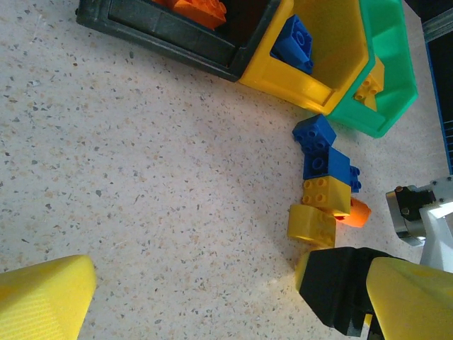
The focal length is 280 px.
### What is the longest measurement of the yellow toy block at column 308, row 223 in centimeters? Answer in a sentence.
The estimate for the length of the yellow toy block at column 308, row 223 is 5.2 cm.

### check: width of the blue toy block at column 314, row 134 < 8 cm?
yes

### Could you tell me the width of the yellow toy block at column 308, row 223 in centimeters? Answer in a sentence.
Side to side, the width of the yellow toy block at column 308, row 223 is about 3.2 cm.

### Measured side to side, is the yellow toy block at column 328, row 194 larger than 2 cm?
yes

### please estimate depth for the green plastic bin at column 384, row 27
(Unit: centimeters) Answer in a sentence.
The range from the camera to the green plastic bin at column 384, row 27 is 36.8 cm.

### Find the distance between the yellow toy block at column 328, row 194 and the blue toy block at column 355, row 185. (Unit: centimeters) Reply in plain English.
Straight-line distance, the yellow toy block at column 328, row 194 to the blue toy block at column 355, row 185: 7.0 cm.

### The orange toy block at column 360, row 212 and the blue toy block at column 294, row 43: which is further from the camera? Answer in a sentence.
Of the orange toy block at column 360, row 212 and the blue toy block at column 294, row 43, the more remote from the camera is the orange toy block.

